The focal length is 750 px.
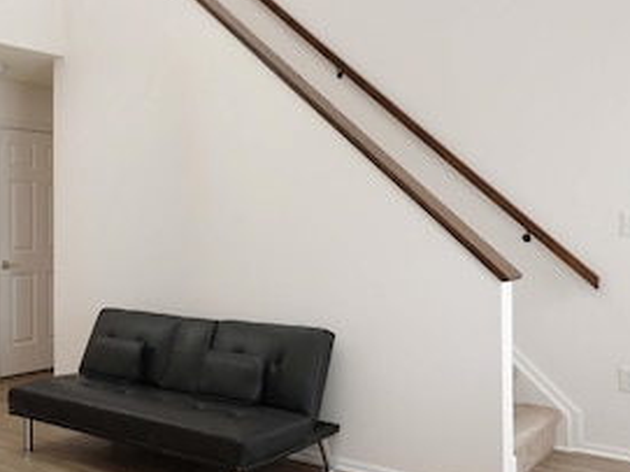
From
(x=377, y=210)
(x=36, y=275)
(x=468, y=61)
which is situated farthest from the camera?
(x=36, y=275)

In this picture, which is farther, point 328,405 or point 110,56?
point 110,56

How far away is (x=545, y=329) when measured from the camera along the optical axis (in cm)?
423

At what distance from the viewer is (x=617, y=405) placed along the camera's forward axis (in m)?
4.03

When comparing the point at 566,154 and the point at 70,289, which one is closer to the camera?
the point at 566,154

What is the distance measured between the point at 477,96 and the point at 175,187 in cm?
180

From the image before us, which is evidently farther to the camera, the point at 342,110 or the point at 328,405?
the point at 342,110

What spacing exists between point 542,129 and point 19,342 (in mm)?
4282

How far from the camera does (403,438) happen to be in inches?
140

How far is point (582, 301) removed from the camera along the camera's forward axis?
4117 mm

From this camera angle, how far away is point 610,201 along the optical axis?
4006mm

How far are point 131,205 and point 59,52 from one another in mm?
1300

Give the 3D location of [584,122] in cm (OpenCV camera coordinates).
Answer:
(139, -59, 405)

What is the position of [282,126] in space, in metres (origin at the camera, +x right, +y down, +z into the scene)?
(-0.18, -0.57, 3.91)

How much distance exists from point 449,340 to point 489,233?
107 cm

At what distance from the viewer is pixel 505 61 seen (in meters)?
4.24

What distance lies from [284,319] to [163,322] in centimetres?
71

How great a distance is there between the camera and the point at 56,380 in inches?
159

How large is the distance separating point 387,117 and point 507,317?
1.73 metres

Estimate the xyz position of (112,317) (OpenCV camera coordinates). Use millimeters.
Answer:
(-1197, 479, 4351)

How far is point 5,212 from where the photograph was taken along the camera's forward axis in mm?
5831

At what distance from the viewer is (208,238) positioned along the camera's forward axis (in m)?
4.25

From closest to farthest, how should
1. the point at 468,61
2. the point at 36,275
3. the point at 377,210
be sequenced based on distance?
the point at 377,210, the point at 468,61, the point at 36,275
